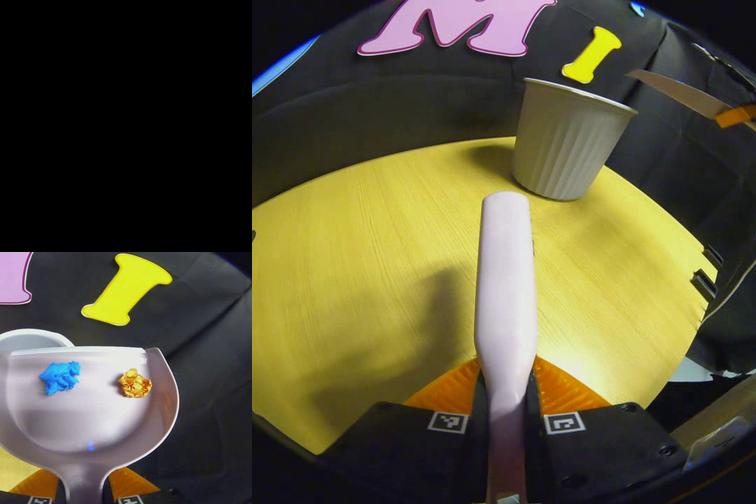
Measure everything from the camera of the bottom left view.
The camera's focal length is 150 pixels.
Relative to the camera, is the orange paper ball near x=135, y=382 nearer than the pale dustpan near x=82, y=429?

No.

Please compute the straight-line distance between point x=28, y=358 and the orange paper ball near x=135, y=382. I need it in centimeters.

About 14.3cm.

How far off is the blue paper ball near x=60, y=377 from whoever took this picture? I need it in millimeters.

Its depth is about 162mm.

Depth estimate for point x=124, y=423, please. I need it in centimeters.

The depth is 16.9cm.

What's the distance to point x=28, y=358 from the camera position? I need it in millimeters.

Depth: 165mm.

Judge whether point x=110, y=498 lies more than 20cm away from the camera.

No.

